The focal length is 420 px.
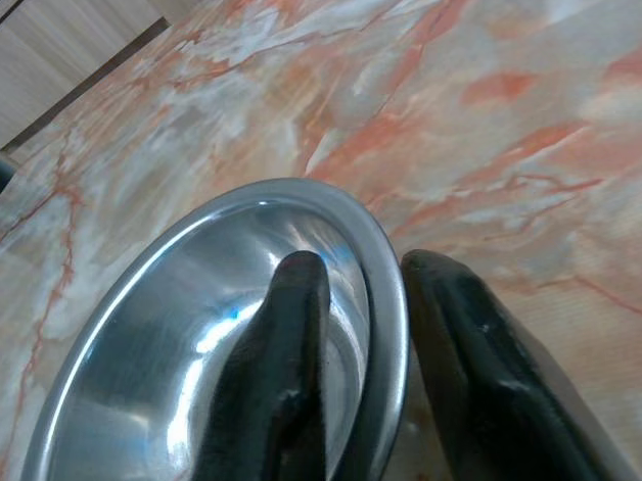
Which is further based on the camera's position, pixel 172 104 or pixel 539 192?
pixel 172 104

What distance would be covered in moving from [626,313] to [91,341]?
165 mm

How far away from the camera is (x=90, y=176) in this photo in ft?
1.34

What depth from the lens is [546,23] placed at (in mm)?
176

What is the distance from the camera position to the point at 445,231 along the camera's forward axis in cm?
14.1

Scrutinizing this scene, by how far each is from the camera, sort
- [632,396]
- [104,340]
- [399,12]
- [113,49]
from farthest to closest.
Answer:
[113,49], [399,12], [104,340], [632,396]

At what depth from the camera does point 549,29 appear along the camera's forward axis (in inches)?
6.84

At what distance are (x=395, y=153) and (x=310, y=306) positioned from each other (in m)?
0.12

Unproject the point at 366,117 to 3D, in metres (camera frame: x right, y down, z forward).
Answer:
(0.023, -0.062, 0.207)

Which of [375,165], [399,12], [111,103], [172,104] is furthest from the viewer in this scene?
[111,103]

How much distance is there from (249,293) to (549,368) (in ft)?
0.38

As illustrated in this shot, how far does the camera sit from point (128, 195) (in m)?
0.32

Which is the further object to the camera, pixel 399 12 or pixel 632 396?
pixel 399 12

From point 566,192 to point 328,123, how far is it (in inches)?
5.11

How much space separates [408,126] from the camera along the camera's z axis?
0.608ft

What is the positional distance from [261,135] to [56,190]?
12.41 inches

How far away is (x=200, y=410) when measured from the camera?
152mm

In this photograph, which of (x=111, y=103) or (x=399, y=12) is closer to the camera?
(x=399, y=12)

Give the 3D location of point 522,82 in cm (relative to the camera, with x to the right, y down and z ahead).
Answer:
(8.0, -6.3, 16.4)

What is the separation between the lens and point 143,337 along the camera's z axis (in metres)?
0.16

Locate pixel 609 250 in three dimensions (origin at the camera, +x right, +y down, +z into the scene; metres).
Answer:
(0.077, 0.003, 0.110)

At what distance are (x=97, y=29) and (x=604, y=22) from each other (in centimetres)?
88.4

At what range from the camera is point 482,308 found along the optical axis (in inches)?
2.93
